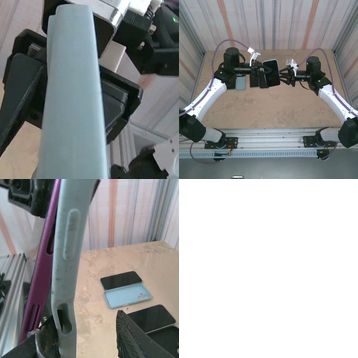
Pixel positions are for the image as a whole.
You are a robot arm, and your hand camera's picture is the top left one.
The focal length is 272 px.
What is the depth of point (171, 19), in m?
0.273
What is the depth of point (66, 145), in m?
0.061
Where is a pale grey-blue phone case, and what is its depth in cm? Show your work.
Location: (70, 143)
Edges: (42, 125), (104, 125)
Size in pixels = 104 - 42 = 62 px
Real size: about 1.5 cm
Distance from the camera = focal length * real size / size in pixels = 272 * 1.5 / 62 = 6.6 cm
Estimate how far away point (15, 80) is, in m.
0.165
